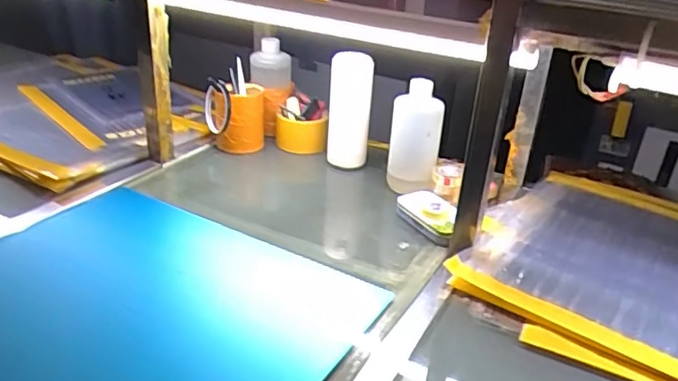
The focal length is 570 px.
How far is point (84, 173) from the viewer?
79.0cm

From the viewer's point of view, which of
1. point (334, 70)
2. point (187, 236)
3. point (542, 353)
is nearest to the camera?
point (542, 353)

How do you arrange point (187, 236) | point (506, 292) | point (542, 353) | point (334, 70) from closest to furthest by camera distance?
1. point (542, 353)
2. point (506, 292)
3. point (187, 236)
4. point (334, 70)

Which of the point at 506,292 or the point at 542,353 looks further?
the point at 506,292

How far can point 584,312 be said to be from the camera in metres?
0.613

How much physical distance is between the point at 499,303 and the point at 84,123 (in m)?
0.713

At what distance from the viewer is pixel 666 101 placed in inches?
60.14

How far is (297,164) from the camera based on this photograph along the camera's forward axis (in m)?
0.917

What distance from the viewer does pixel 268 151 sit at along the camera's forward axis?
0.933m

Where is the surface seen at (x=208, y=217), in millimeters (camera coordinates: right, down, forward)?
(-173, 36, 752)

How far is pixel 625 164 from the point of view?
65.37 inches

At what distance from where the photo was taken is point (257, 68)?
0.919 m

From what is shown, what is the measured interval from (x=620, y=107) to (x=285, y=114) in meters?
1.089

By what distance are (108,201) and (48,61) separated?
0.497 metres

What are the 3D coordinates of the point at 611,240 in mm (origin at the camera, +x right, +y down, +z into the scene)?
(375, 69, 782)

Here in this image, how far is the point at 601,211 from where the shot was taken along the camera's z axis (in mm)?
849

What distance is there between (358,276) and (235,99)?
1.181 feet

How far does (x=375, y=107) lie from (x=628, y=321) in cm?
44.0

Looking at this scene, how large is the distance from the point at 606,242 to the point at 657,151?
1.008m

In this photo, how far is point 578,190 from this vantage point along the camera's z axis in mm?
895

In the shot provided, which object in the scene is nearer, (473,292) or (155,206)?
(473,292)

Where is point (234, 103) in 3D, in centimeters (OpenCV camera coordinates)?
(-15.8, -13.2, 85.8)

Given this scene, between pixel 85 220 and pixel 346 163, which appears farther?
pixel 346 163
